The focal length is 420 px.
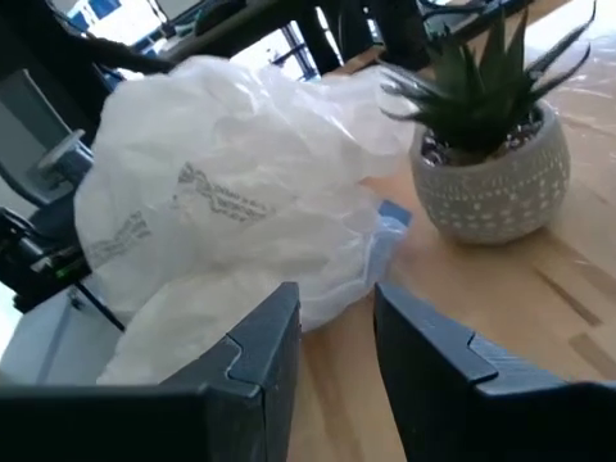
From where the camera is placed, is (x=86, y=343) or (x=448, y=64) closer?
(x=448, y=64)

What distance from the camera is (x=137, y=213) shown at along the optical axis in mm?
323

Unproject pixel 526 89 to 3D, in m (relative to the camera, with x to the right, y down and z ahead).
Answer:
(0.116, -0.075, 0.221)

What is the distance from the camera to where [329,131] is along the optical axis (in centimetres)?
31.0

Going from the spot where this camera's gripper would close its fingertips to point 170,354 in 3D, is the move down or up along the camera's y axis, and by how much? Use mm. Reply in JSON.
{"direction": "down", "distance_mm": 63}

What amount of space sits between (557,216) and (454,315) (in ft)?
0.310

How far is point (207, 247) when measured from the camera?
31.7 centimetres

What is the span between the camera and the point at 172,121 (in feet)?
1.048

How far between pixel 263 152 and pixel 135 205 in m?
0.109

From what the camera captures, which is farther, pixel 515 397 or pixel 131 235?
pixel 131 235

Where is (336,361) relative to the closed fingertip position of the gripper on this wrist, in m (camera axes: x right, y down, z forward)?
(0.009, 0.065, 0.159)

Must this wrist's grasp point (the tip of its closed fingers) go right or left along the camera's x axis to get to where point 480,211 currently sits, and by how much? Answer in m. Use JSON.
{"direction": "right", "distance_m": 0.090}

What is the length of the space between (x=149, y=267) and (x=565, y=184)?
30.6 centimetres

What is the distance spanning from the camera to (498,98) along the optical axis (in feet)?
0.735

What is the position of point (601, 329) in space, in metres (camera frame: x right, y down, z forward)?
(0.145, 0.049, 0.206)

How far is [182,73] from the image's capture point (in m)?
0.341

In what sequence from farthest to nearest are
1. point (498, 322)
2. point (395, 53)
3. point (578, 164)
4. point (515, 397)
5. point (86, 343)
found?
point (86, 343), point (395, 53), point (578, 164), point (498, 322), point (515, 397)

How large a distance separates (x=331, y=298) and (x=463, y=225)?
0.092 m

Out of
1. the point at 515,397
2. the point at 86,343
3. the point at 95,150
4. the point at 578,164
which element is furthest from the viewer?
the point at 86,343

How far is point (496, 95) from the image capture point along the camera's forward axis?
8.84 inches

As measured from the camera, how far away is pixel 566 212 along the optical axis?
0.266 m

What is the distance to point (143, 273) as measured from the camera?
34.3 cm

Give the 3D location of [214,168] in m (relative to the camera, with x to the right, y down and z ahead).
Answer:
(-0.067, -0.045, 0.297)

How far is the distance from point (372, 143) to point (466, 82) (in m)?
0.084

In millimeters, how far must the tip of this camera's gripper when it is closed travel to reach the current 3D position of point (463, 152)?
173

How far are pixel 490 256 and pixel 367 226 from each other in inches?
3.20

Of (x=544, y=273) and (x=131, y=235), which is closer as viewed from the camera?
(x=544, y=273)
